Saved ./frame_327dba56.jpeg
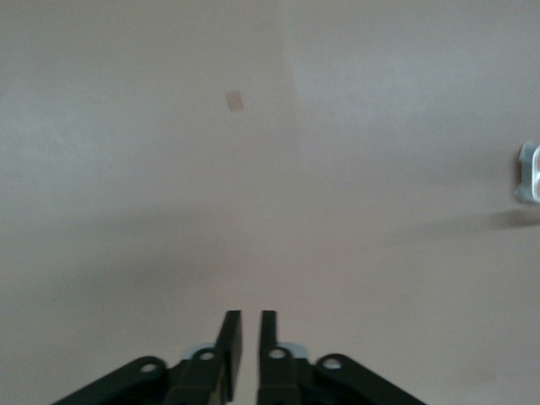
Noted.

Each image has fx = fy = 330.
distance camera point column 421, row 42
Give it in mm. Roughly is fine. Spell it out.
five hundred twenty-four millimetres

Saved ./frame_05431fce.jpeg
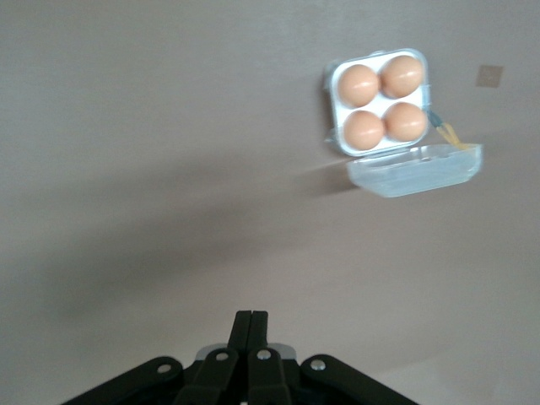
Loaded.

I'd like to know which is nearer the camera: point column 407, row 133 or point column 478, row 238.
point column 407, row 133

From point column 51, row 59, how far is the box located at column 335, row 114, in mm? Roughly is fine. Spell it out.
two hundred ninety-seven millimetres

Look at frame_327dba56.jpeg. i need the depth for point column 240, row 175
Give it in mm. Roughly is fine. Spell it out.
five hundred fifty-two millimetres

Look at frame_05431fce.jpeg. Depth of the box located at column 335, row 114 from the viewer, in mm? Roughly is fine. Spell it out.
three hundred forty-four millimetres

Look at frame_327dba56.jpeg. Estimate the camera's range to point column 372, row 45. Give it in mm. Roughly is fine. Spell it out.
five hundred twenty-three millimetres

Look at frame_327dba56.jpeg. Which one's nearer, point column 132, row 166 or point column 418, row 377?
point column 132, row 166

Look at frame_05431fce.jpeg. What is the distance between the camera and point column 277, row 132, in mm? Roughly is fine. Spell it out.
three hundred seventy-six millimetres

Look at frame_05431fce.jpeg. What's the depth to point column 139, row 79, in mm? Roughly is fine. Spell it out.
three hundred forty-six millimetres

